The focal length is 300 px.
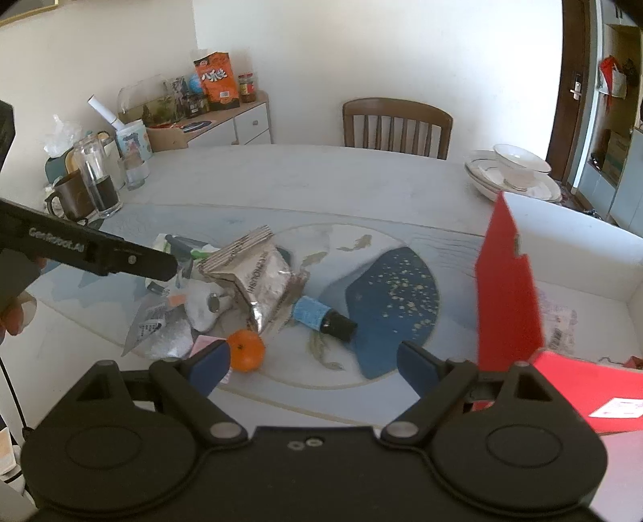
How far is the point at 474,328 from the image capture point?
274 mm

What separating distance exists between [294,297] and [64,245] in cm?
22.2

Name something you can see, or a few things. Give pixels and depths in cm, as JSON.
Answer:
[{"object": "small blue-labelled dark bottle", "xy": [321, 317], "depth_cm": 27.1}, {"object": "mug", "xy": [72, 196], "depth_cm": 49.2}, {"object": "red open box", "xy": [510, 297], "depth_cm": 20.0}, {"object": "bowl", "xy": [514, 173], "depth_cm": 40.5}, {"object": "silver foil bag", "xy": [256, 281], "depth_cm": 28.3}]

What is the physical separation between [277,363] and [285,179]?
386 mm

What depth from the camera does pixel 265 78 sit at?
44.90 inches

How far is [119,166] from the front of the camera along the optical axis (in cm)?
57.8

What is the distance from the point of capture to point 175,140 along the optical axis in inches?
30.80

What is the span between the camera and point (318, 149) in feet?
2.146

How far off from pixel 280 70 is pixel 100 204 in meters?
1.012

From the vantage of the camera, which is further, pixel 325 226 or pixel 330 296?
pixel 325 226

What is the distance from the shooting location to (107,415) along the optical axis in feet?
0.165

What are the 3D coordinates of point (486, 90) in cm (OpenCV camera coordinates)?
(69.1, -74.5, 90.1)

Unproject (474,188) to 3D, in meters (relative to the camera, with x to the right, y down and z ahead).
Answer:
(0.303, -0.165, 0.499)

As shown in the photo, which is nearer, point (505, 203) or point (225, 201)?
point (505, 203)

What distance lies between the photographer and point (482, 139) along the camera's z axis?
41.28 inches

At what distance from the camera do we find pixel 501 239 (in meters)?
0.249

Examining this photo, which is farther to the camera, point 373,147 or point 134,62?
point 373,147

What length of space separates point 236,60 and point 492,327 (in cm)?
145.6
